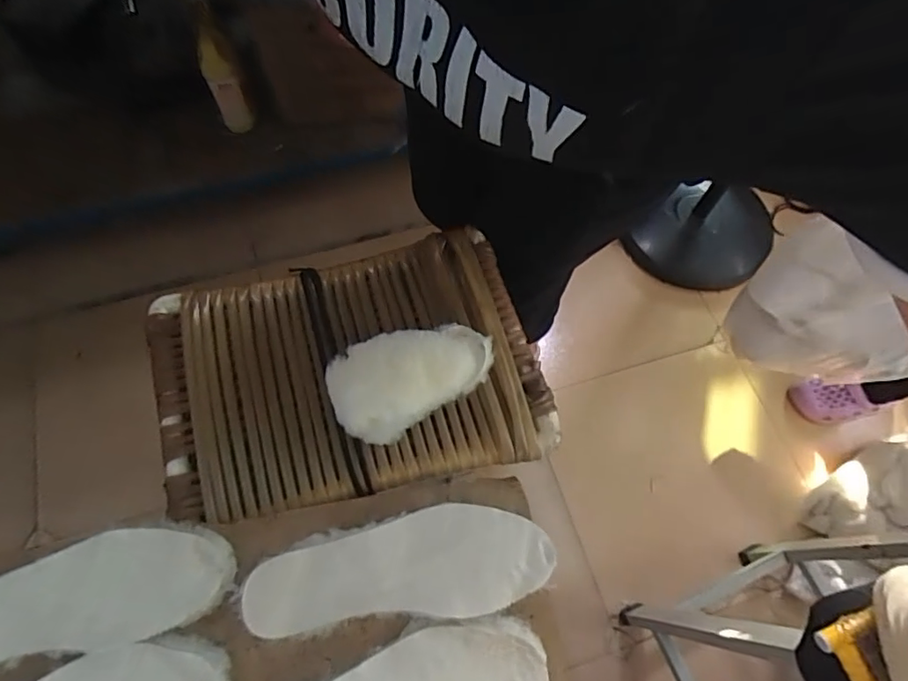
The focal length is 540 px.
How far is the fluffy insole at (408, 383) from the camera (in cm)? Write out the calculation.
Opposite edges: (346, 432), (489, 336)
Physical size ≈ 17.5 cm
Size in pixels = √((489 - 346)² + (432 - 336)²) = 172 px
Depth = focal length · physical size / size in pixels = 540 · 17.5 / 172 = 54.9 cm
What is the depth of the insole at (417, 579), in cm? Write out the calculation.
Opposite edges: (243, 585), (555, 549)
Physical size ≈ 27.3 cm
Size in pixels = √((555 - 243)² + (585 - 549)²) = 314 px
Depth = focal length · physical size / size in pixels = 540 · 27.3 / 314 = 46.9 cm
